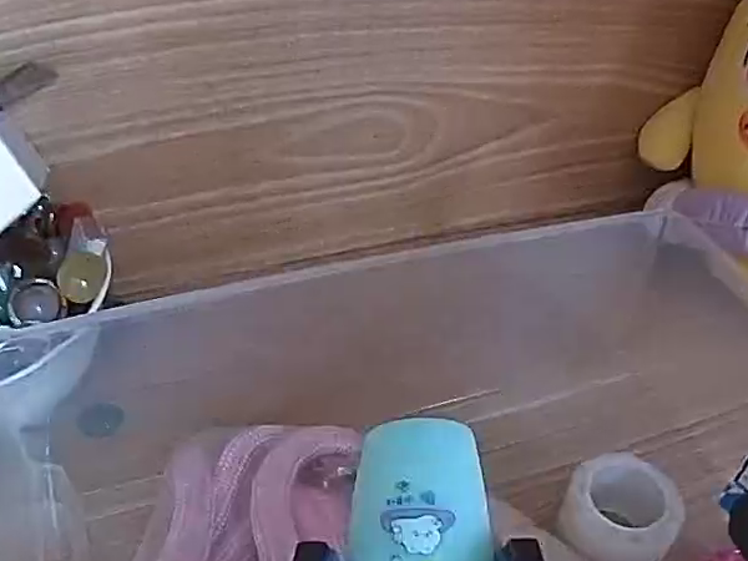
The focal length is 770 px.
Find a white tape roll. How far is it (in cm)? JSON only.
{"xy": [625, 510], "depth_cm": 24.4}
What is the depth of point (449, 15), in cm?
31.2
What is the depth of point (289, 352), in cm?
24.8
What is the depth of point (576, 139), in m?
0.385
